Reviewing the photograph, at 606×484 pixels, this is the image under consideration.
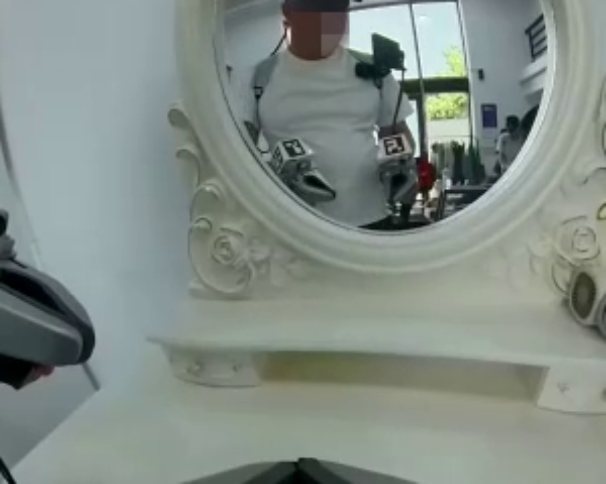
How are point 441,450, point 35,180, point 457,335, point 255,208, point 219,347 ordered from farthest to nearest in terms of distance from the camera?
1. point 35,180
2. point 255,208
3. point 219,347
4. point 457,335
5. point 441,450

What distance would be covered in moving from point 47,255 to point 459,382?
1.107 meters

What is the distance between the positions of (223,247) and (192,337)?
152 mm

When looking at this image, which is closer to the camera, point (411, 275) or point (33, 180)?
point (411, 275)

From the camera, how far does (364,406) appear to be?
354 millimetres

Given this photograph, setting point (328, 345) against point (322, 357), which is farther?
point (322, 357)

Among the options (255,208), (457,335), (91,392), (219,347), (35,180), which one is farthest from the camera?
(91,392)

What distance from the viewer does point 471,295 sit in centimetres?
39.4

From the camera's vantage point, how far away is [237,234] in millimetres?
482

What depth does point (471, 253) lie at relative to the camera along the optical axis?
377mm

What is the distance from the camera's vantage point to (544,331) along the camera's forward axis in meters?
0.313

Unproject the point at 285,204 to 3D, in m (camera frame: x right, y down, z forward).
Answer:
(-0.025, -0.054, 0.451)

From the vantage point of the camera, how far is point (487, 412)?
30.6 centimetres

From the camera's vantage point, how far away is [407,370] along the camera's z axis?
0.412 m

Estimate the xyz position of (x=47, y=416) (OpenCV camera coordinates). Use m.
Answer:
(-0.854, 0.518, 0.715)

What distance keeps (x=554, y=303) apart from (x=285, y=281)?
1.328 ft

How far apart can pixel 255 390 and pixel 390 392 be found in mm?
200

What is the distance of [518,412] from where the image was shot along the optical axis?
0.966 ft

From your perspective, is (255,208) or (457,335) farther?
(255,208)

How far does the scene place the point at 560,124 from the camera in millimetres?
311

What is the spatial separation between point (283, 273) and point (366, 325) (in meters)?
0.162

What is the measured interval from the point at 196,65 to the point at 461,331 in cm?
52.2

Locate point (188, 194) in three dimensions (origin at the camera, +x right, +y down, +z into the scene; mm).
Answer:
(-188, -83, 504)
